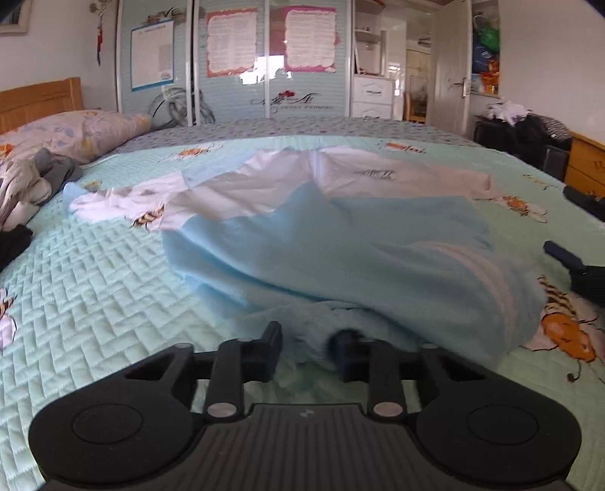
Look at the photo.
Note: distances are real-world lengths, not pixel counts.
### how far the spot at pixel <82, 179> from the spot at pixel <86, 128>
0.51 m

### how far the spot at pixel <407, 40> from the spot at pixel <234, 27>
2.02 m

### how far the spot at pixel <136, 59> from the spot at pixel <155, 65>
0.23 m

